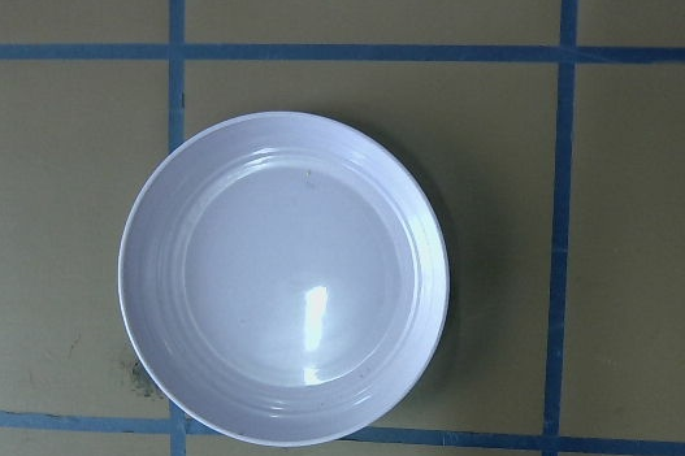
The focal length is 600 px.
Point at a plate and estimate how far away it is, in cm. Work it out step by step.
Pixel: (285, 266)
Edges: (284, 112), (284, 444)
Span in the image = 444 - 112 = 332 px
Actual span ≈ 20.0 cm
Distance from the camera = focal length * actual span / span in the image = 600 * 20.0 / 332 = 36.1 cm
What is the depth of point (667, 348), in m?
0.371
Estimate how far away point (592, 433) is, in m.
0.378
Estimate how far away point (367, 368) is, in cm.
37.9
